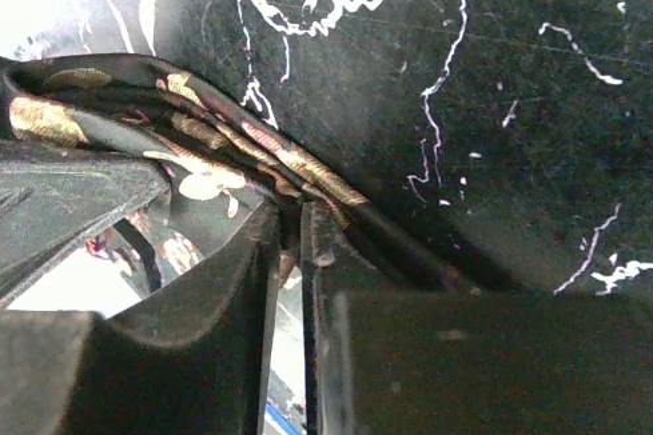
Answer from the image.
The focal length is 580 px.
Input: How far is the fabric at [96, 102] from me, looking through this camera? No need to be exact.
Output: around 0.16 metres
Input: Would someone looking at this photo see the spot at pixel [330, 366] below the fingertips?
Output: yes
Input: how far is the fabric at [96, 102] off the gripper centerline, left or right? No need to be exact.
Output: left by 0.06 metres
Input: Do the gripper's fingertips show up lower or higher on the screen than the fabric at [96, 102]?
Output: lower
